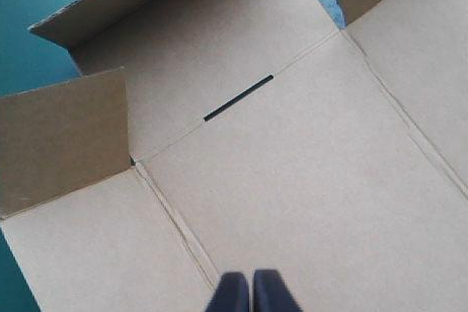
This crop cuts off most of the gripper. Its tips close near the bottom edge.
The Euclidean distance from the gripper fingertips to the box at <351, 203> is 231 millimeters.
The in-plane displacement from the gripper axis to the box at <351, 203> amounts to 72 millimeters to the right and 65 millimeters down.
